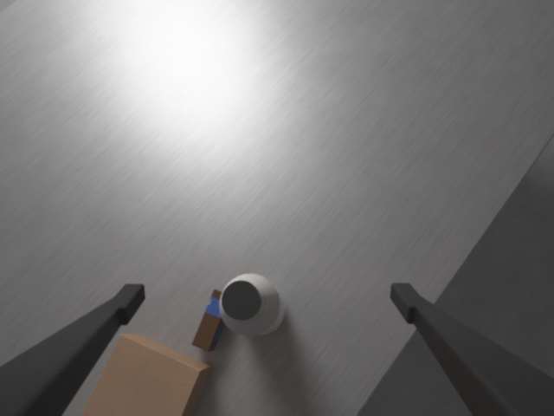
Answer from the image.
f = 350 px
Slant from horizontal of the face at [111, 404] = 0°
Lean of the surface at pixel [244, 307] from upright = 90°
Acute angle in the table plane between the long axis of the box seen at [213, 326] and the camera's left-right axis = 70°
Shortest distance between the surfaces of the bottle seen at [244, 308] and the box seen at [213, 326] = 9 mm
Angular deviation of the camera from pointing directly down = 20°
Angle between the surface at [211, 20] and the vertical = 90°
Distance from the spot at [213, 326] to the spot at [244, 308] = 138 mm
